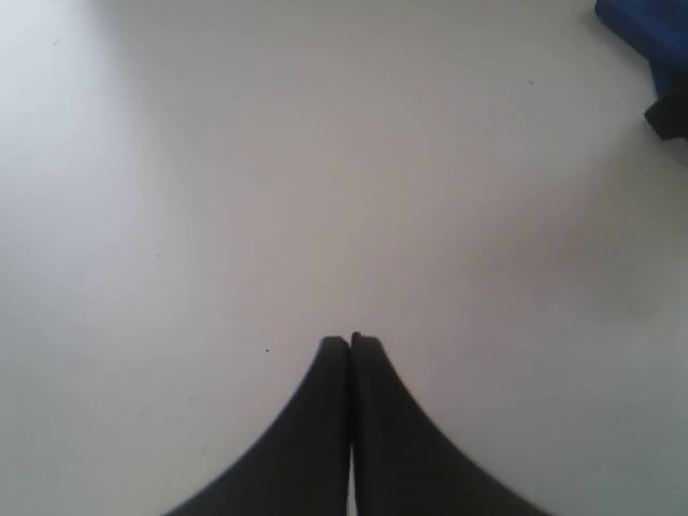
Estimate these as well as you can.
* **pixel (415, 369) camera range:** 239 mm.
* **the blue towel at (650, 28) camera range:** 380 mm.
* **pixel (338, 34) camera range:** 435 mm.
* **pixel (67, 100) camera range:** 377 mm.
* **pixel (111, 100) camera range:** 377 mm.
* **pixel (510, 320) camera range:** 256 mm.
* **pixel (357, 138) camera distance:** 349 mm.
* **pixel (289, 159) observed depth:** 336 mm.
